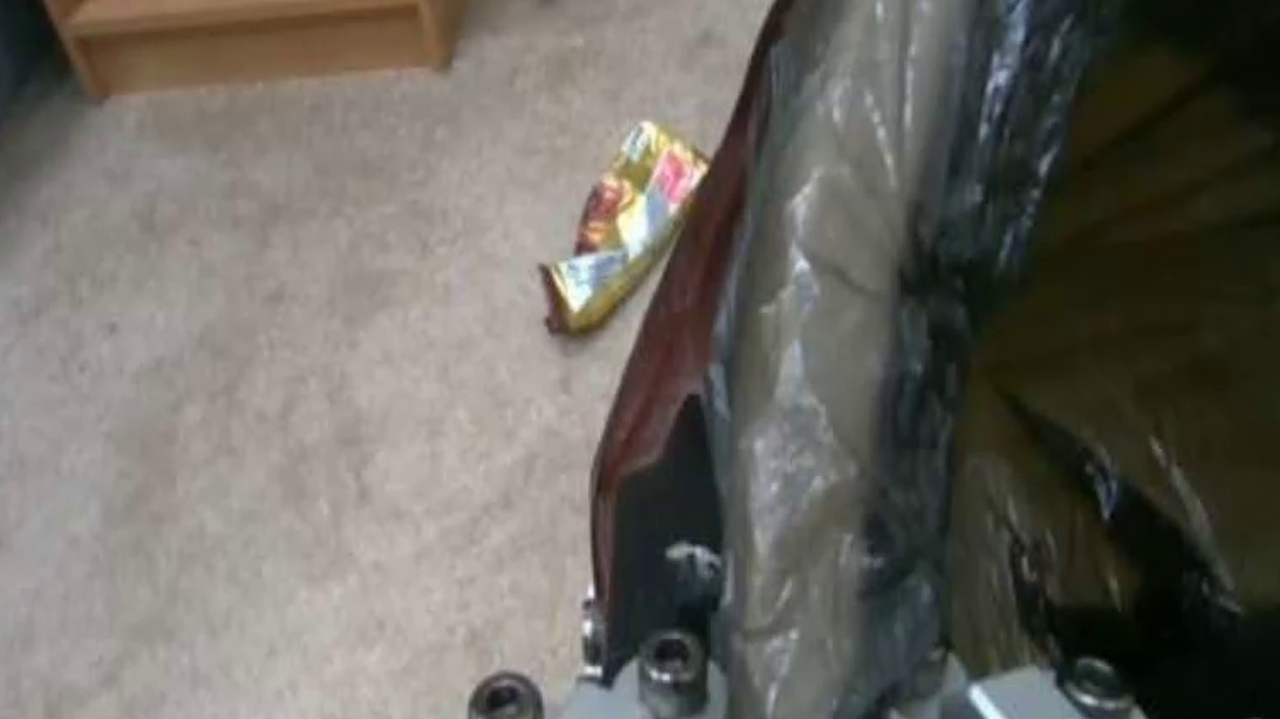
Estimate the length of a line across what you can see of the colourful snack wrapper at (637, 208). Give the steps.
True size: about 18.3 cm
Edges: (559, 330), (682, 140)
Apparent size = sqrt((682 - 559)^2 + (330 - 140)^2) = 226 px
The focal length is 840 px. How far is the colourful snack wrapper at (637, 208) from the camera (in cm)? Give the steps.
Depth = focal length * true size / apparent size = 840 * 18.3 / 226 = 68.0 cm
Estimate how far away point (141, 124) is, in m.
0.853
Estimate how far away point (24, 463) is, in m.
0.609
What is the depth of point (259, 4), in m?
0.831
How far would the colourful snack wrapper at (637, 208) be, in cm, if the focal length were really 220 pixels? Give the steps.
Depth = focal length * true size / apparent size = 220 * 18.3 / 226 = 17.8 cm
